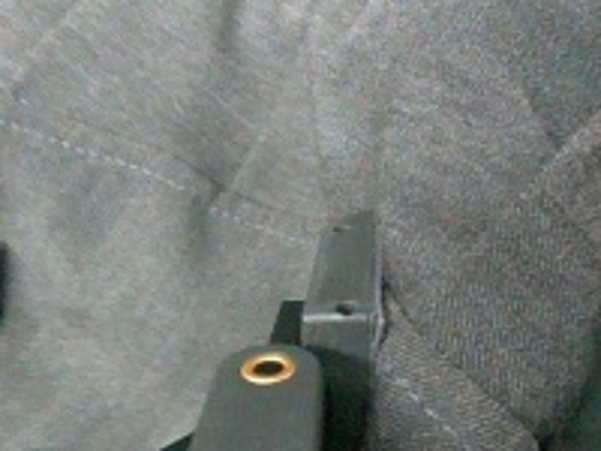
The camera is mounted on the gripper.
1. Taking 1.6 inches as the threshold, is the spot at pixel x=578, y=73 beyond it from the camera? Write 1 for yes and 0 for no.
1
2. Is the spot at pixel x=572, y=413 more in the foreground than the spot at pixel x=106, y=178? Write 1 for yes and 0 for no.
1
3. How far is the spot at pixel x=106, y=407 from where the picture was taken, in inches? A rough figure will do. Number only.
5
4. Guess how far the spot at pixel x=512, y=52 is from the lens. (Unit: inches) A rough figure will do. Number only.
3
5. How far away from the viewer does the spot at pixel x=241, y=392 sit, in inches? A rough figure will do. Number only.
3
